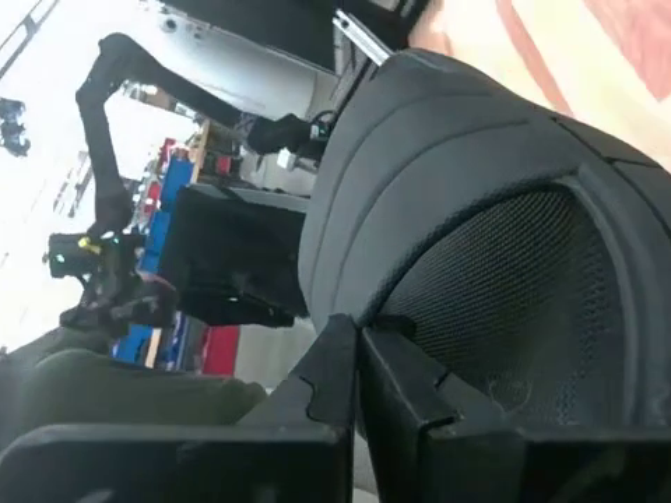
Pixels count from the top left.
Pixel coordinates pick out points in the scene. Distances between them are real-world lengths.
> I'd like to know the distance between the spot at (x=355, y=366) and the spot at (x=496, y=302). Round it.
around 3 inches
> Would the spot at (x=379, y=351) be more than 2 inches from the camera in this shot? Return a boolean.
true
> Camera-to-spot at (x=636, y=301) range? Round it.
around 4 inches
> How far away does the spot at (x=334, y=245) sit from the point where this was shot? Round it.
around 5 inches
